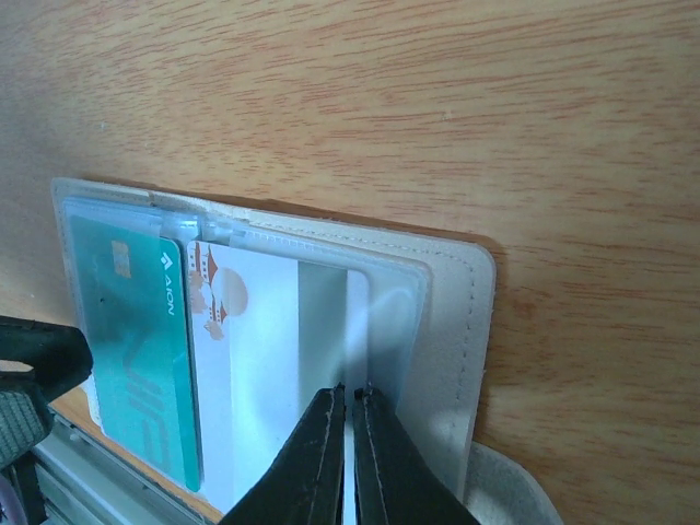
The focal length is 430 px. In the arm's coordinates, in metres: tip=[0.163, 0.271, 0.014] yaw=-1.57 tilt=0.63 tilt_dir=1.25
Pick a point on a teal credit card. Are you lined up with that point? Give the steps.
Teal credit card: pixel (129, 270)
Going straight down, the gripper lands at: (349, 411)
Offset right in the picture ≈ -0.076 m
Offset up in the picture ≈ 0.021 m
Picture right, in the arm's axes = (cos(yaw), sin(yaw)) = (cos(-1.57), sin(-1.57)) = (0.001, -1.000)
Picture up, in the arm's axes = (-sin(yaw), cos(yaw)) = (1.000, 0.001)
Move = offset right × picture right + offset up × picture up = -0.076 × (0.001, -1.000) + 0.021 × (1.000, 0.001) = (0.021, 0.076) m
Goal = tip + move = (0.163, 0.271) + (0.021, 0.076) = (0.184, 0.347) m
Distance to move = √(0.021² + 0.076²) = 0.079 m
Lined up (within 0.02 m)? 0.079 ≥ 0.02, so no
